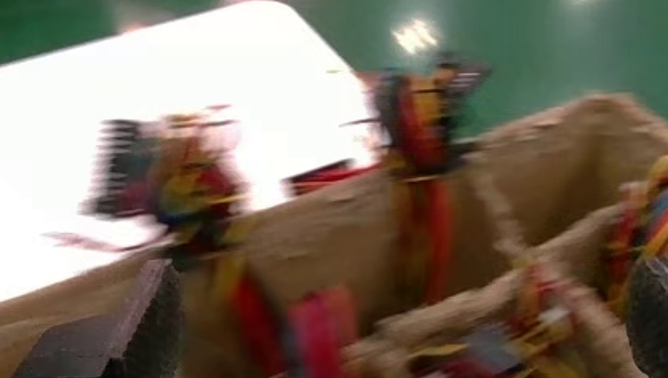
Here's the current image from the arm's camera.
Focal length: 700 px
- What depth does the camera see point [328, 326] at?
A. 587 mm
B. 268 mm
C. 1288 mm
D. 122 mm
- B
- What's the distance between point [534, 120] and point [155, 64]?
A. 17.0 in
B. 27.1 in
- B
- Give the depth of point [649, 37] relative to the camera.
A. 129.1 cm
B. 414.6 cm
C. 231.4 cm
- C
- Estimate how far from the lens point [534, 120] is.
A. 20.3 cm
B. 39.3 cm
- B
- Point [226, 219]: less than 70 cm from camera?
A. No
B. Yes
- B
